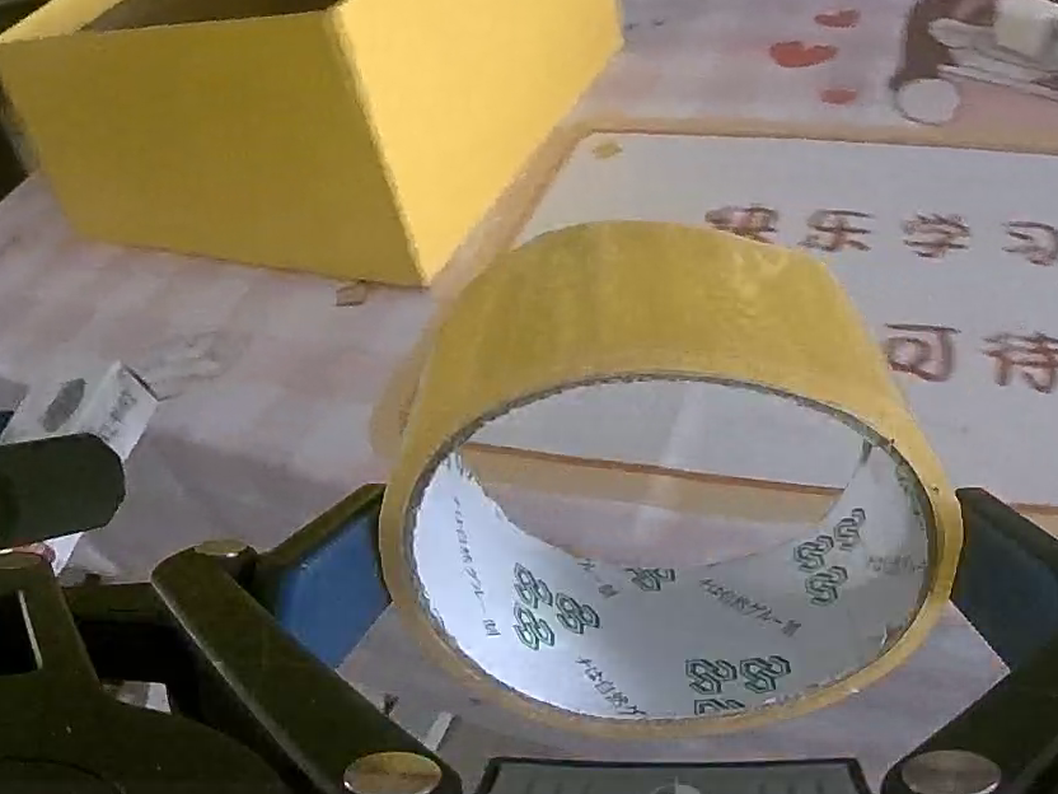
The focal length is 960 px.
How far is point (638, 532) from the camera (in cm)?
26.2
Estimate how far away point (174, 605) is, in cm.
7.6
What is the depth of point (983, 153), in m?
0.387
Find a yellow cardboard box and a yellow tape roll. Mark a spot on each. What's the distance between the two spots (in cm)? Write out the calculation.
Yellow cardboard box: at (228, 96), depth ≈ 32.3 cm
Yellow tape roll: at (673, 326), depth ≈ 11.4 cm
Offset in the image plane ≈ 17.9 cm
Depth offset = 32.3 − 11.4 = 20.9 cm
Distance = √(offset in the image plane² + depth offset²) = √(17.9² + 20.9²) = 27.5 cm
